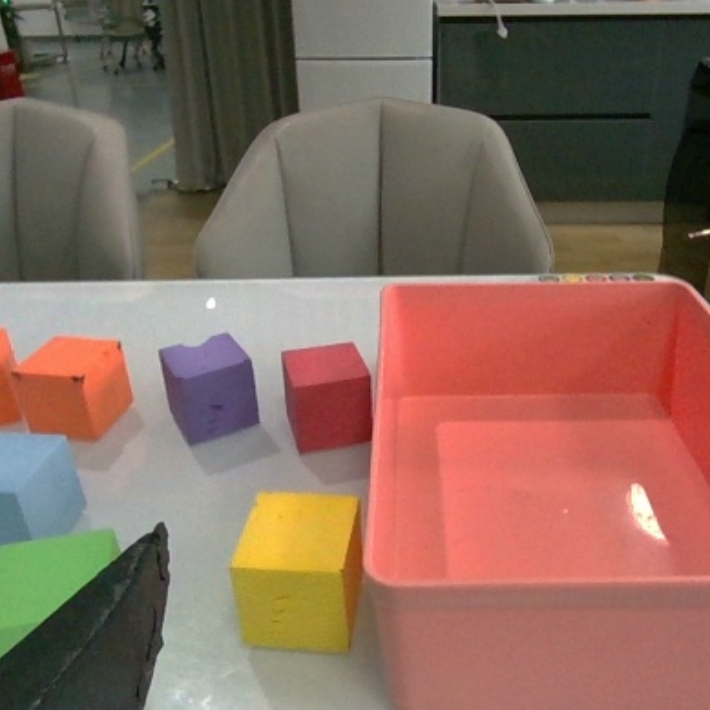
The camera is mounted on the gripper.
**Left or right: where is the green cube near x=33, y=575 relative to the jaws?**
left

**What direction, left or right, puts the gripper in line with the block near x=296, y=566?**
I'd say left.

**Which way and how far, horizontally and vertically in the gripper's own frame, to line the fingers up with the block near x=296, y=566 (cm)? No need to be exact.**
Go 5 centimeters left and 20 centimeters down.

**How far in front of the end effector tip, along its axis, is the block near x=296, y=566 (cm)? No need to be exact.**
That'd be 20 centimeters.

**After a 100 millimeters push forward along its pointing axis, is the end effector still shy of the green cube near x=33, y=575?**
Yes

